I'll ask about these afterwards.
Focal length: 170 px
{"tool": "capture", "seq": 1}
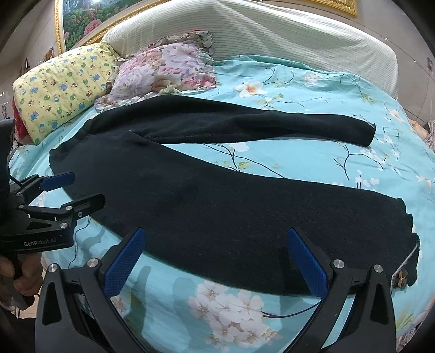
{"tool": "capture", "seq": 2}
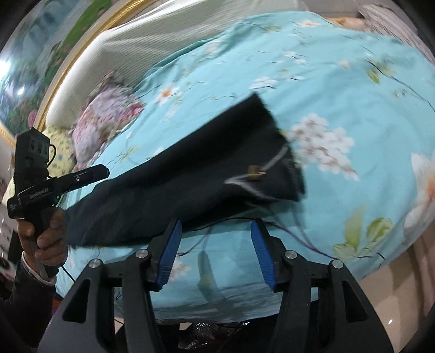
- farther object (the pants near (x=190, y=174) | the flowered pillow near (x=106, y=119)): the flowered pillow
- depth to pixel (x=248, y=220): 136 millimetres
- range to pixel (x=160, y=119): 405 millimetres
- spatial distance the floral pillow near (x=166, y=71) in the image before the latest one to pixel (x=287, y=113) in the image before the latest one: 426 millimetres
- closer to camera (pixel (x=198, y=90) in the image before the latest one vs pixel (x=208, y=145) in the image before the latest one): pixel (x=208, y=145) in the image before the latest one
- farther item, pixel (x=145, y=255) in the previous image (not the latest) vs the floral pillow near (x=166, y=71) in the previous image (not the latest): the floral pillow near (x=166, y=71) in the previous image (not the latest)
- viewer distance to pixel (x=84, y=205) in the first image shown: 120 millimetres
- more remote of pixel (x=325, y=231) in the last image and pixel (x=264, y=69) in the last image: pixel (x=264, y=69) in the last image
